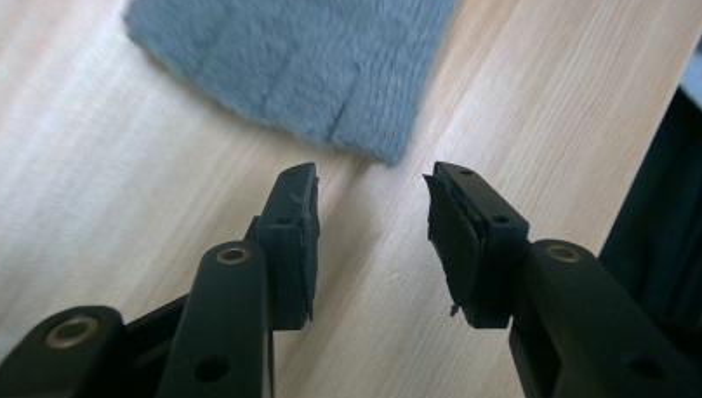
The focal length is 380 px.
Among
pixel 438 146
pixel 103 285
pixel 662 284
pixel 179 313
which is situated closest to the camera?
pixel 179 313

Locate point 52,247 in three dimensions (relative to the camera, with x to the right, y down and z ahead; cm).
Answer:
(-9.2, 1.5, 11.4)

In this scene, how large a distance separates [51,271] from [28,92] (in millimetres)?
55

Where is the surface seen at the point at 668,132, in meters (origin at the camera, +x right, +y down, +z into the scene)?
(0.145, -0.030, 0.172)

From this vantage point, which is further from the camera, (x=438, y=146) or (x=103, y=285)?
(x=438, y=146)

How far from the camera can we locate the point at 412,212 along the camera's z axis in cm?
13.8

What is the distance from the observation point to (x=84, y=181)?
0.384 feet

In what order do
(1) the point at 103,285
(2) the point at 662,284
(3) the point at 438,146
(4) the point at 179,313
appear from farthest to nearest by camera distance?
(2) the point at 662,284
(3) the point at 438,146
(1) the point at 103,285
(4) the point at 179,313

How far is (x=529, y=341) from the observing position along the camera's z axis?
0.236ft

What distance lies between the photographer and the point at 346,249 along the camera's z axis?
0.436ft

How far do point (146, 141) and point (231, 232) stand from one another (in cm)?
4.0

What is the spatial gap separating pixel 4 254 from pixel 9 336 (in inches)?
0.96

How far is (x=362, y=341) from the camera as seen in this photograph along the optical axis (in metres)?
0.133

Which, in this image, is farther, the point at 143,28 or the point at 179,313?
the point at 143,28

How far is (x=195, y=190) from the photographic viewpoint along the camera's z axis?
0.405ft

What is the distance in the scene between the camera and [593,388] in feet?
0.160

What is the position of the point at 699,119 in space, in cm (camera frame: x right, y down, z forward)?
(16.4, -3.8, 17.7)

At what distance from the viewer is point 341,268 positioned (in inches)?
5.21

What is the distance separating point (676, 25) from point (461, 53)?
10.7 cm

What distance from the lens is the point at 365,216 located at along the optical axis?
0.135 metres

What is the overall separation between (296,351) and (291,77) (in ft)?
0.308

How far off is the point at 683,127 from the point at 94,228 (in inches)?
9.66

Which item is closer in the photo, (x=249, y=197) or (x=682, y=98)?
(x=249, y=197)
